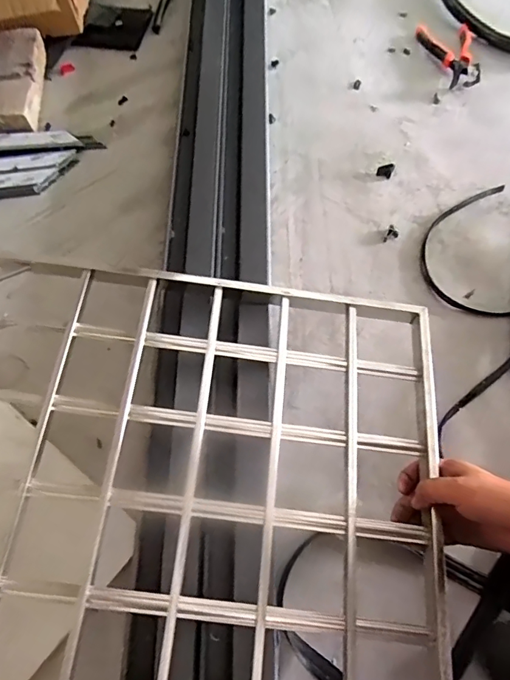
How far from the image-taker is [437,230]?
2.249 feet

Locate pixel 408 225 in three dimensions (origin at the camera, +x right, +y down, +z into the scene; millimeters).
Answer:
(232, -172, 692)

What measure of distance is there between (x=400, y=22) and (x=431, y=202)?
0.436 m

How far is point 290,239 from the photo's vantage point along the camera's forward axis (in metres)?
0.673

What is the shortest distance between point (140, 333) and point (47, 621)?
311 mm

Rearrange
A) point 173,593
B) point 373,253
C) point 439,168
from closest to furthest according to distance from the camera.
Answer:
point 173,593
point 373,253
point 439,168

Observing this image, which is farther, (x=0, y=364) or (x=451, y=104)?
(x=451, y=104)

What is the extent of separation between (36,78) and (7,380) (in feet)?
1.755

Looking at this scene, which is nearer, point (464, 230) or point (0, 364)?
point (0, 364)

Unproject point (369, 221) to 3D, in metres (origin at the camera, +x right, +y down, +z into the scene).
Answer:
(0.172, -0.178, 0.690)

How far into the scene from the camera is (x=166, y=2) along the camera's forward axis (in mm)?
895

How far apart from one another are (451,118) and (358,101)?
160 mm

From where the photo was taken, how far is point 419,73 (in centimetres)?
85.3

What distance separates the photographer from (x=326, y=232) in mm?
675

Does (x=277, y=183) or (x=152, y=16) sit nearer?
(x=277, y=183)

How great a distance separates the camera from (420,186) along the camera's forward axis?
28.61 inches

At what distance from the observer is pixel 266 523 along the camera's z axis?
412 mm

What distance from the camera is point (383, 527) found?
42.1 cm

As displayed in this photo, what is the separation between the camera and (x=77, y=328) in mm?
480

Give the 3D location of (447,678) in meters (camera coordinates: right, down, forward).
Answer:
(0.164, 0.288, 0.365)

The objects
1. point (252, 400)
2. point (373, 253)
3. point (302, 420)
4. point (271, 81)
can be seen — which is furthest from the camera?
point (271, 81)

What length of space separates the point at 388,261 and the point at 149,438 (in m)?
0.419

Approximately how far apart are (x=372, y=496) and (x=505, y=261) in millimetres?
399
